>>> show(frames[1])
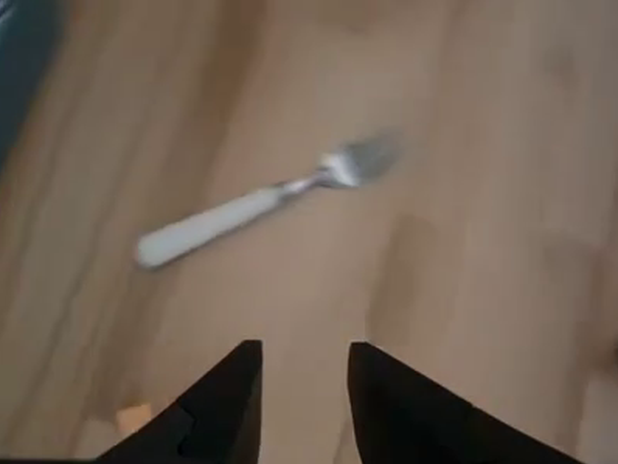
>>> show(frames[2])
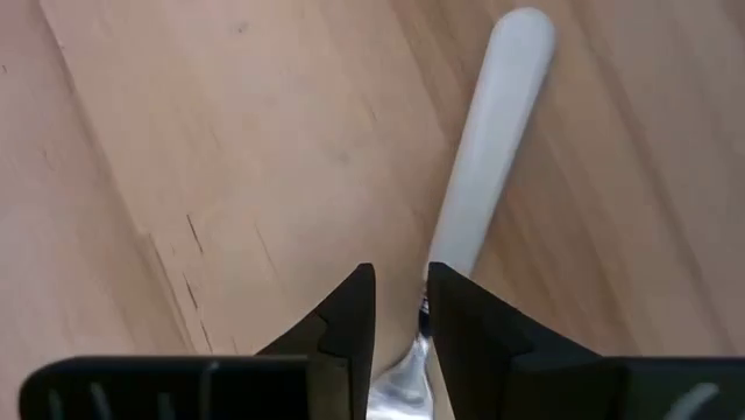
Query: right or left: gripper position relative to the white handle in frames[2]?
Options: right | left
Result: left
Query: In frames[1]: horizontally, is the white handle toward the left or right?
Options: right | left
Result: left
